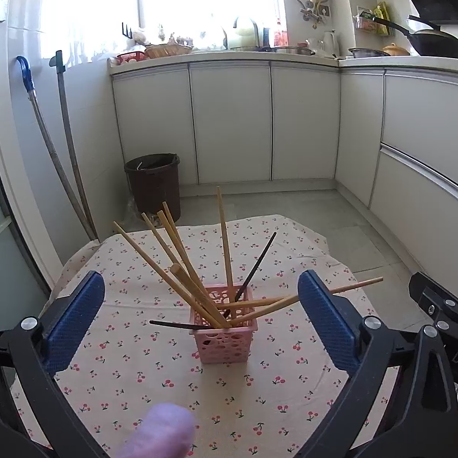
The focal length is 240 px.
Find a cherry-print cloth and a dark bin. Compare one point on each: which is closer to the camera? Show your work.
Cherry-print cloth: at (265, 404), depth ~ 21.9 cm
Dark bin: at (154, 175), depth ~ 97.9 cm
Comparison: 21.9 < 97.9
Closer: cherry-print cloth
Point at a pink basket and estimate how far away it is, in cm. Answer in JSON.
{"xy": [218, 344], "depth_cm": 25.6}
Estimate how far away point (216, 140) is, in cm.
118.6
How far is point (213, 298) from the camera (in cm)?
30.7
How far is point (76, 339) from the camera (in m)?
0.07
